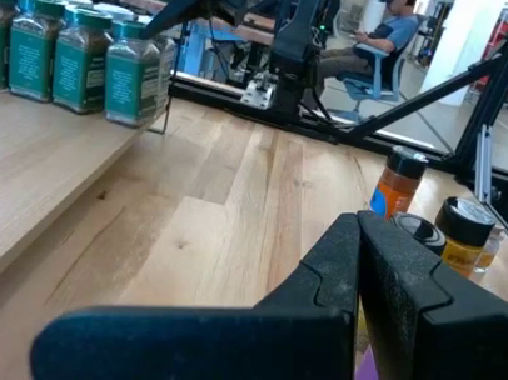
How far must the end effector move forward until its tips are level with the green-lidded spice jar @ (83, 40)?
=> 12.9 inches.
How far sideways, vertically and forward or back is the green jar @ (39, 21) from the tool tip?
=> 11.4 inches to the left; 1.8 inches up; 12.9 inches forward.
Does the end effector need a leftward or rightward shift to align with the green-lidded spice jar @ (83, 40)?
=> Left.
